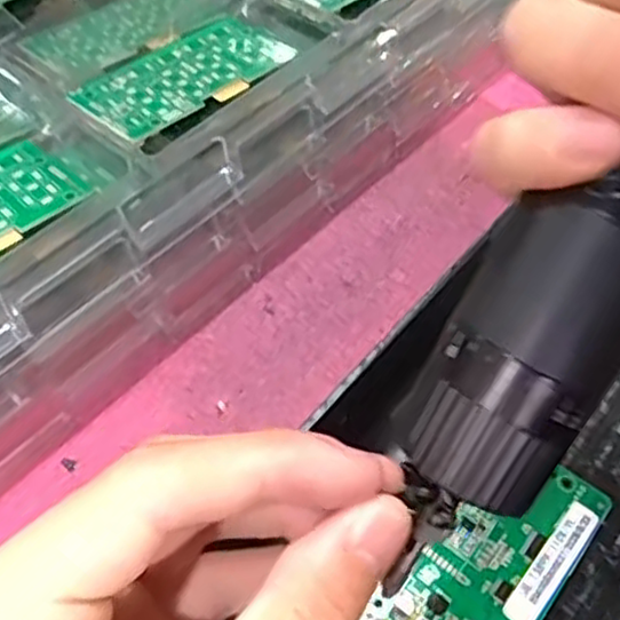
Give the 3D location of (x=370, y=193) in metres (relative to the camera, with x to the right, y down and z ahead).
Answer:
(0.030, -0.058, 0.386)

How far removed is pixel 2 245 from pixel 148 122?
0.075 m

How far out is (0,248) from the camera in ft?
0.936

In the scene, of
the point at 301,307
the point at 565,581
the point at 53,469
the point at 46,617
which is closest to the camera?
the point at 46,617

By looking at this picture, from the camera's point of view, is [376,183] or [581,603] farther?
[376,183]

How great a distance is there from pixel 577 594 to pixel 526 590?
2.0 cm

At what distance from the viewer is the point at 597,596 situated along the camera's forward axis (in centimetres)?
26.9

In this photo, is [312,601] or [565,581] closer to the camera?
[312,601]

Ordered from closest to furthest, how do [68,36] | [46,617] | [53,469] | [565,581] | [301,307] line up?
[46,617] → [565,581] → [53,469] → [301,307] → [68,36]

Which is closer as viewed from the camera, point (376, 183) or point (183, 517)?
point (183, 517)

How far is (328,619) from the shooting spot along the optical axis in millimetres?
147

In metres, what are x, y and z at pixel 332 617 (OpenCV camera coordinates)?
(0.004, 0.057, 0.148)

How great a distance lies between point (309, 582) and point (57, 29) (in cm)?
32.7

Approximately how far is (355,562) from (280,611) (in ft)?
0.055

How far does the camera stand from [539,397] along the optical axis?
150 millimetres

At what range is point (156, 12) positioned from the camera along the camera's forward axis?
40.0 cm

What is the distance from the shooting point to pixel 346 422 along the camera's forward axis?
287 millimetres

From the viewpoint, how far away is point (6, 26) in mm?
376

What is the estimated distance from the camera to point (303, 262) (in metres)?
0.361

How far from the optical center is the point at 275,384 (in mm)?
324

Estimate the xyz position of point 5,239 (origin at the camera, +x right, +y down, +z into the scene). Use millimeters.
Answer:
(-111, -26, 287)

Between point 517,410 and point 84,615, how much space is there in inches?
3.39

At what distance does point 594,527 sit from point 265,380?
13.7 cm
